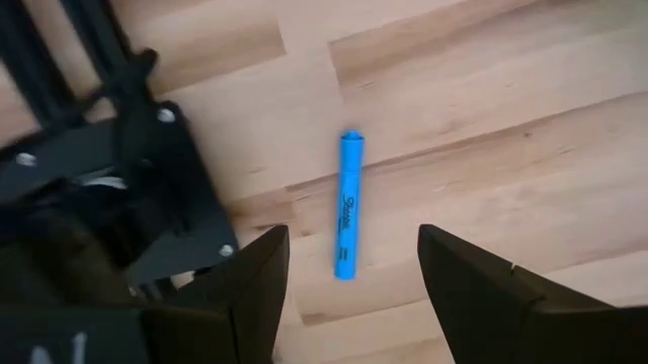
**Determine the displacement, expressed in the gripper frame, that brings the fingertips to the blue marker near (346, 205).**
Right: 0.5 centimetres / down: 4.7 centimetres / forward: 13.8 centimetres.

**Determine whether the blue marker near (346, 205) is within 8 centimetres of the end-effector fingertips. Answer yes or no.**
No.

